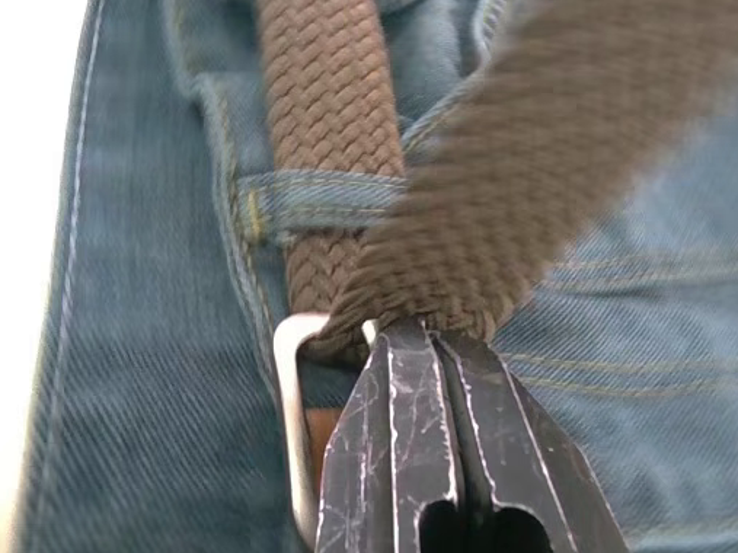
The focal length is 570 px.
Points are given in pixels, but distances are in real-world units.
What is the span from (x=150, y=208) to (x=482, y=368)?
7.4 cm

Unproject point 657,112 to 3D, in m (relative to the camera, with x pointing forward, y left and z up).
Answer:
(0.075, -0.039, 0.022)

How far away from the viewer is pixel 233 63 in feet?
0.446

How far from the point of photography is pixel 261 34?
0.130 metres

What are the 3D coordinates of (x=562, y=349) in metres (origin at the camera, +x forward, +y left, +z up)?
(0.128, -0.044, -0.017)

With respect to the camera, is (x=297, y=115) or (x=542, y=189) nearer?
(x=542, y=189)

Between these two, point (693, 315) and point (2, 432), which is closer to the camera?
point (2, 432)

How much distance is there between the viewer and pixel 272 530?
0.296ft

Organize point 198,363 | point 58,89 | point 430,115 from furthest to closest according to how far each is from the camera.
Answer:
point 430,115 > point 58,89 > point 198,363

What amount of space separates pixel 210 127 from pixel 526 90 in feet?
0.256

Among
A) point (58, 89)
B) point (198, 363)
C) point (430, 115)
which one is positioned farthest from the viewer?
point (430, 115)

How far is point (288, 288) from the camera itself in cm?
11.0

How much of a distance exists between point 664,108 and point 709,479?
0.088 meters

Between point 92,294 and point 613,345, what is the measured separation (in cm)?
11.3

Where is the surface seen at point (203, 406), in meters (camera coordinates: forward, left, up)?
(0.097, 0.028, -0.022)

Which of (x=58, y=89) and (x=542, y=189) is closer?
(x=542, y=189)

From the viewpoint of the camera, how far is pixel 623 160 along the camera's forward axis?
7.9 centimetres

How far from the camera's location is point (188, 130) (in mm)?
127

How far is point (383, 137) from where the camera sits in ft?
0.405

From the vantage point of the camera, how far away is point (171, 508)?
0.087m

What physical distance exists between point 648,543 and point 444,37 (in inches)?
5.67

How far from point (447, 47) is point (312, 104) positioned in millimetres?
66

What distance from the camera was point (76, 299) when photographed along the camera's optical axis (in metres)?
0.098
